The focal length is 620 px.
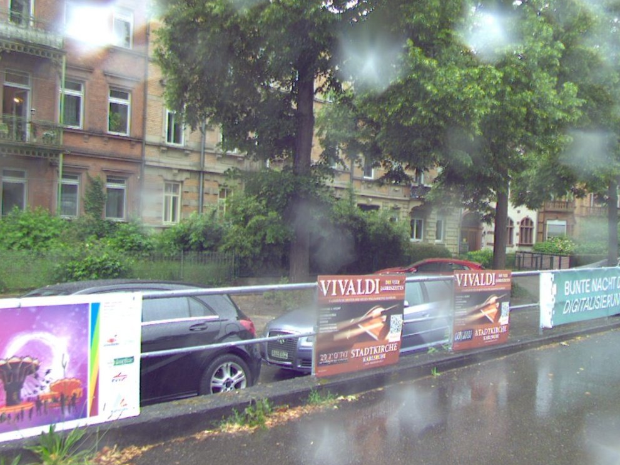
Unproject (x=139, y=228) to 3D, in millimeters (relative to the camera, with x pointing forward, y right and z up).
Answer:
(27305, -7544, 158)

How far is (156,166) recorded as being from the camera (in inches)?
1096

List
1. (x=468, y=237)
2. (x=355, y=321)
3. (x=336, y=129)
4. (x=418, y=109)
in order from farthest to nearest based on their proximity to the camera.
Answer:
(x=468, y=237) > (x=336, y=129) > (x=418, y=109) > (x=355, y=321)

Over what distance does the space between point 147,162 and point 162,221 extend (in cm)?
269

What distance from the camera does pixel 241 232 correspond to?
22833 mm

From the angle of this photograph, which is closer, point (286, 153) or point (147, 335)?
point (147, 335)

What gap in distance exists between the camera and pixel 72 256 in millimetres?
18444

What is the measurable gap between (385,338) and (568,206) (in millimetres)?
48694

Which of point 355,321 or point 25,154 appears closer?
point 355,321

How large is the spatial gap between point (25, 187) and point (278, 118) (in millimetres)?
13057

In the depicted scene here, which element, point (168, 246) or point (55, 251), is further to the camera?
point (168, 246)

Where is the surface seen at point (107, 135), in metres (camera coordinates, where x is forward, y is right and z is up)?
(26.18, -8.56, 3.94)

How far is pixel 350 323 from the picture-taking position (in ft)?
18.0

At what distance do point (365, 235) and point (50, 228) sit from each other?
506 inches

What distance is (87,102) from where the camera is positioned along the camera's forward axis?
2563 centimetres

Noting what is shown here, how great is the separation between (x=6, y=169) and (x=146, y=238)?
6.14 m

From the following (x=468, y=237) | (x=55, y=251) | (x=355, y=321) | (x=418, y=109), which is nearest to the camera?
(x=355, y=321)

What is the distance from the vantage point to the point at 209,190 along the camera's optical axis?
2964 centimetres

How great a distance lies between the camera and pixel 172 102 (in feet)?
55.7

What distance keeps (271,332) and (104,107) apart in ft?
66.1

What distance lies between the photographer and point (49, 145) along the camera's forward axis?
2319 centimetres

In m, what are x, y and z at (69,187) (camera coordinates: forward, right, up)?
(26.00, -10.15, 1.81)

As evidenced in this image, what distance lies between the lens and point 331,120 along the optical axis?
25.1 m
